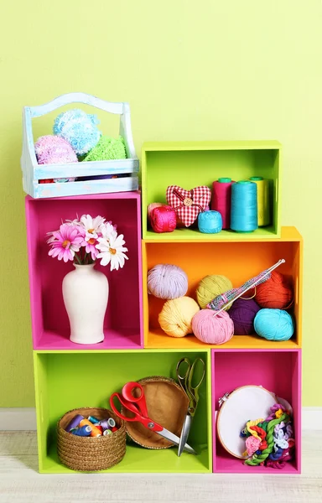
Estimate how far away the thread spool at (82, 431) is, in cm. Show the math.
Opposite edges: (72, 431), (91, 431)
Real span parallel to the image plane ≈ 6.5 cm
Span in pixels = 91 − 72 = 19 px
Focal length ≈ 760 px
Depth = focal length × real span / span in pixels = 760 × 6.5 / 19 = 260.0 cm
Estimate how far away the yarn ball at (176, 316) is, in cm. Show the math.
Opposite edges: (178, 297), (178, 337)
Real span parallel to the image plane ≈ 14.2 cm
Span in pixels = 337 − 297 = 40 px
Depth = focal length × real span / span in pixels = 760 × 14.2 / 40 = 269.8 cm
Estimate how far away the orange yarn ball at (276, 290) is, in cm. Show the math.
Opposite edges: (274, 271), (274, 308)
Real span parallel to the image plane ≈ 13.2 cm
Span in pixels = 308 − 271 = 37 px
Depth = focal length × real span / span in pixels = 760 × 13.2 / 37 = 271.1 cm
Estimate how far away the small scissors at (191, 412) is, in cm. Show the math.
Opposite edges: (180, 359), (180, 455)
Real span parallel to the image plane ≈ 35.3 cm
Span in pixels = 455 − 359 = 96 px
Depth = focal length × real span / span in pixels = 760 × 35.3 / 96 = 279.5 cm
